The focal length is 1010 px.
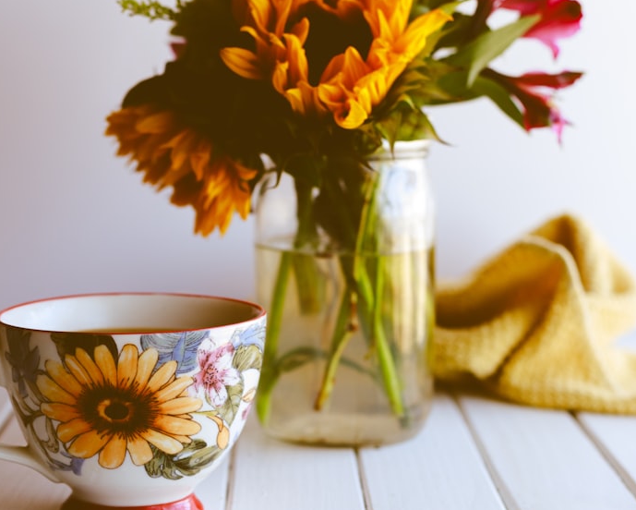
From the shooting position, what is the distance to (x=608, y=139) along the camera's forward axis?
0.92 m

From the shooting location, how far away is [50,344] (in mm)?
443

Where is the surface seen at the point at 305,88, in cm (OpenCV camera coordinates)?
(-1, -8, 50)

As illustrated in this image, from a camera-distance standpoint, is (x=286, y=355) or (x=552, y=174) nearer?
(x=286, y=355)

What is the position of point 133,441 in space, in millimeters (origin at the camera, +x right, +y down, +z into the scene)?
(-82, 83, 454)

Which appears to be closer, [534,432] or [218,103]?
[218,103]

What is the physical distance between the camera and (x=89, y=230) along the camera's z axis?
92cm

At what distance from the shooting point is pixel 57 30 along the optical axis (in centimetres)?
89

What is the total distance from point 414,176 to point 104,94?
39 centimetres

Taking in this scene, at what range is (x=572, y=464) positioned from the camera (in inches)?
23.5

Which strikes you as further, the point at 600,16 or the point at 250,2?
the point at 600,16

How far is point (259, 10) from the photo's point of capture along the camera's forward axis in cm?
50

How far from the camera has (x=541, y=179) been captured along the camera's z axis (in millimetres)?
921

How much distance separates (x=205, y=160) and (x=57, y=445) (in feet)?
0.54

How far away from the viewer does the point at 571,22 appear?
0.57m

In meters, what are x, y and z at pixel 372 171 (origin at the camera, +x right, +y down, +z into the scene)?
(0.03, -0.05, 0.59)

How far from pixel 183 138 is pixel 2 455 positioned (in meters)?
0.18

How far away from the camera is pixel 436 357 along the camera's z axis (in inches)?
28.9

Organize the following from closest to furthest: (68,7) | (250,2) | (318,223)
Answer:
(250,2) → (318,223) → (68,7)

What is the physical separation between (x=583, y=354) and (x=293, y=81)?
0.33 m

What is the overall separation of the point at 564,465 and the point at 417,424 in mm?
94

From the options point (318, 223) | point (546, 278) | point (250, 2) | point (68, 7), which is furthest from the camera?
point (68, 7)

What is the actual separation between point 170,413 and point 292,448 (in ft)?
0.59
